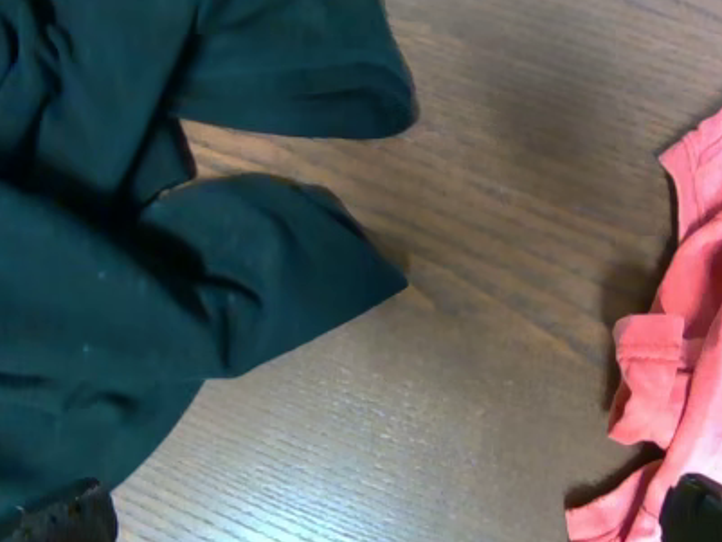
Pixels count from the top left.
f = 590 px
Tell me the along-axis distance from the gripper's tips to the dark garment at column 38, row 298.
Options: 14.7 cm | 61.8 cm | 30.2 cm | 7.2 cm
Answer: 14.7 cm
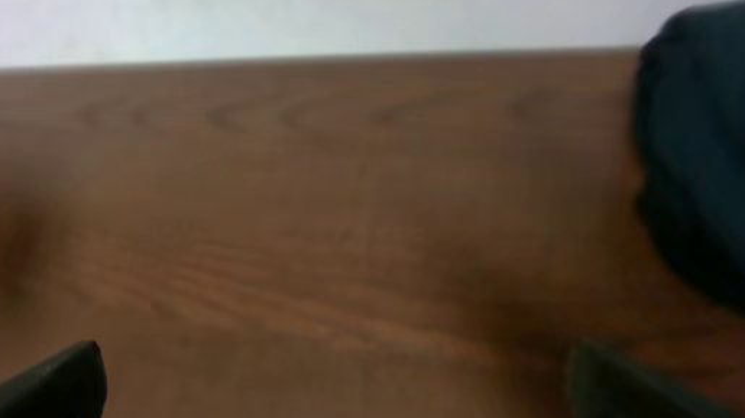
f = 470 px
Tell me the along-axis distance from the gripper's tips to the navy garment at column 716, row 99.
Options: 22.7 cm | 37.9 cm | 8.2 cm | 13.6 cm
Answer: 22.7 cm
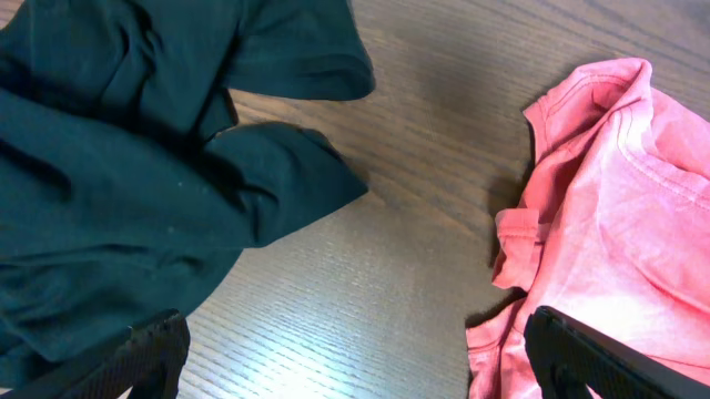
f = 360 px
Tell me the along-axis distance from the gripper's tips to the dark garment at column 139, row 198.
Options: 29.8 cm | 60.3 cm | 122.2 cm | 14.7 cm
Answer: 14.7 cm
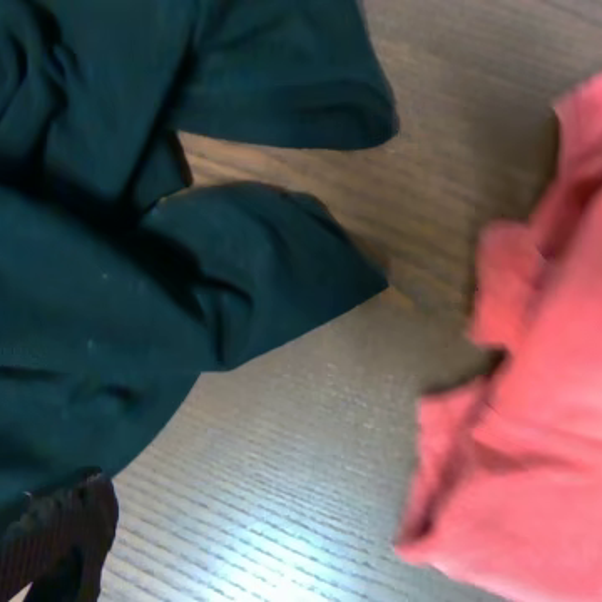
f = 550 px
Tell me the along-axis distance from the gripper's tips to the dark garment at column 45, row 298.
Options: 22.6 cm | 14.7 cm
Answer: 14.7 cm
